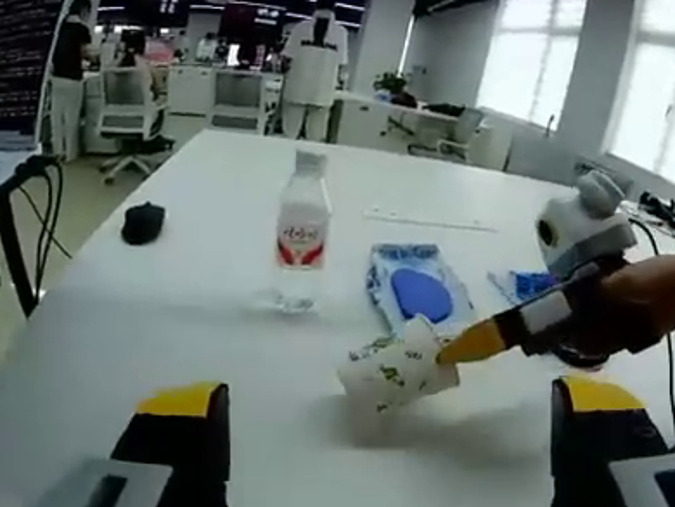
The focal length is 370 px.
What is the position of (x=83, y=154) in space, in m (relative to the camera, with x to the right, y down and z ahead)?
(-2.573, -0.892, 2.895)

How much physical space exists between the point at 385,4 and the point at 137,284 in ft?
21.314

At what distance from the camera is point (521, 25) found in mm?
3603

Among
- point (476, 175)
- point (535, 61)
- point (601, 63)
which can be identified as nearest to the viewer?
point (476, 175)

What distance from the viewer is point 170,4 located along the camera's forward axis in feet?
8.535

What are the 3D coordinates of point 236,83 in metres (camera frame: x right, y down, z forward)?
(-0.829, -1.291, 2.554)

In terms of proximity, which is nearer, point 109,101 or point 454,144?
point 109,101

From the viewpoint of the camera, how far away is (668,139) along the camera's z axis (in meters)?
1.764

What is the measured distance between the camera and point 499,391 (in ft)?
1.065

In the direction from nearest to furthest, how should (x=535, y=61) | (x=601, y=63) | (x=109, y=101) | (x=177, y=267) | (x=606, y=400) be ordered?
(x=606, y=400) < (x=177, y=267) < (x=109, y=101) < (x=601, y=63) < (x=535, y=61)

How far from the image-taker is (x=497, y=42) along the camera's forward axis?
412.8 centimetres

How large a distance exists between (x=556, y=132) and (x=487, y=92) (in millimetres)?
1722

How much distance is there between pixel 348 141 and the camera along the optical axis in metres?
3.383

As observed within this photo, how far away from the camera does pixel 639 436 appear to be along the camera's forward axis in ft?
0.187

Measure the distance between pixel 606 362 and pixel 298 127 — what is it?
9.396 feet

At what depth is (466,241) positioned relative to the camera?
2.149ft

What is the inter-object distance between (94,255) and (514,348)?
55.5cm

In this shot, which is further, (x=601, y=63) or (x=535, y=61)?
(x=535, y=61)

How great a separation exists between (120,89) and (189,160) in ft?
6.671

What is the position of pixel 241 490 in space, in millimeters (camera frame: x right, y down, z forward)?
(-74, 167, 213)

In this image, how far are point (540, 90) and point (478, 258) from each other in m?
3.904

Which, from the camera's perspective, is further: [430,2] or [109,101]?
[430,2]

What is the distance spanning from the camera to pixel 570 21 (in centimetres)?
275.8
